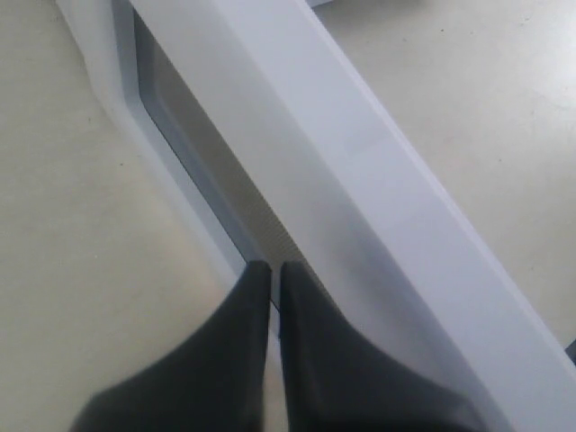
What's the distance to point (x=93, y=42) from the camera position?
That's 12.0 inches.

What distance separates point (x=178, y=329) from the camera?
Its depth is about 13.4 inches.

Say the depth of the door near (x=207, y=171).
I'd say 11.8 inches.

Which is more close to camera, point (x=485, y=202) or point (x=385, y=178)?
That's point (x=385, y=178).

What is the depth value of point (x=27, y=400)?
Maybe 12.0 inches.

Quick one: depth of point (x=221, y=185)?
Roughly 11.6 inches.

